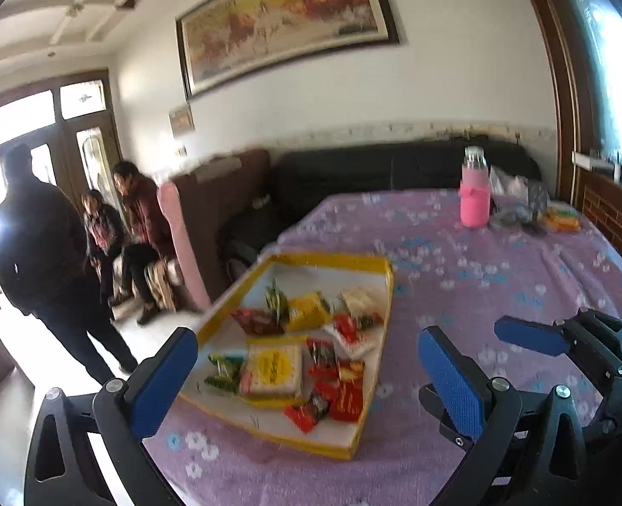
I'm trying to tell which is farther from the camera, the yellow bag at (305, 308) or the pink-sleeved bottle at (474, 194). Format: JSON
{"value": "pink-sleeved bottle"}

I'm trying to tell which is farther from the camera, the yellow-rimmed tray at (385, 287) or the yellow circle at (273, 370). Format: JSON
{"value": "yellow-rimmed tray"}

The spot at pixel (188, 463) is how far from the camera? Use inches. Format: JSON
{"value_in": 6.9}

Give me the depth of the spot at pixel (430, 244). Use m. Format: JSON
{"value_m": 0.495}

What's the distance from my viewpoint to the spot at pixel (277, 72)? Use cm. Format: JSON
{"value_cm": 165.9}

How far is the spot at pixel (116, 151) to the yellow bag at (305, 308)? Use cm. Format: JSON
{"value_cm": 339.1}

